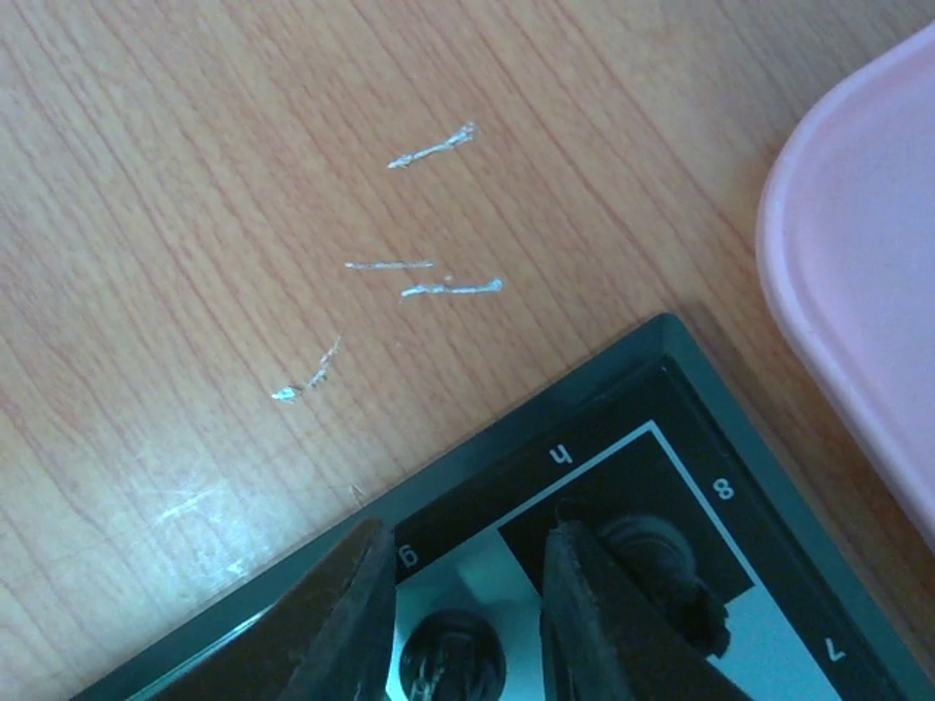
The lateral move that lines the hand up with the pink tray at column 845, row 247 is 7 cm right.
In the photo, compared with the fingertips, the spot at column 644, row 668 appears lower.
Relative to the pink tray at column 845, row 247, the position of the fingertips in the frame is lower.
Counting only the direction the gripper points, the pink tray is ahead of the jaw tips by 4 cm.
